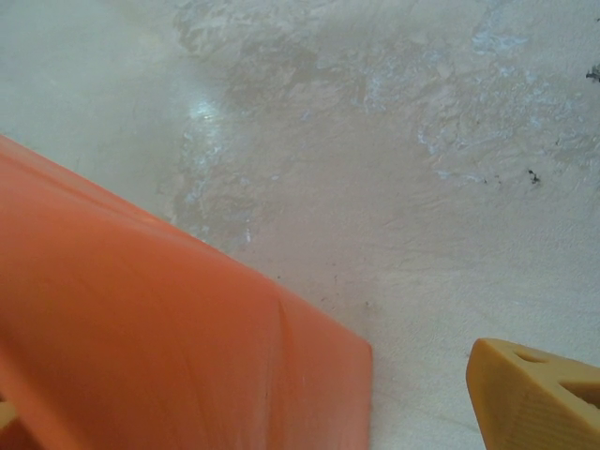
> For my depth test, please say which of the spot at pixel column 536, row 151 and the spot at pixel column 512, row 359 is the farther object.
The spot at pixel column 536, row 151, I'd say.
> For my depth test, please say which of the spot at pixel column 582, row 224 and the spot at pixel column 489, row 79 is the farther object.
The spot at pixel column 489, row 79, I'd say.
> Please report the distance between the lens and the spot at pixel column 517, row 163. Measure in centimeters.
The camera is 21.4 cm from the spot at pixel column 517, row 163.
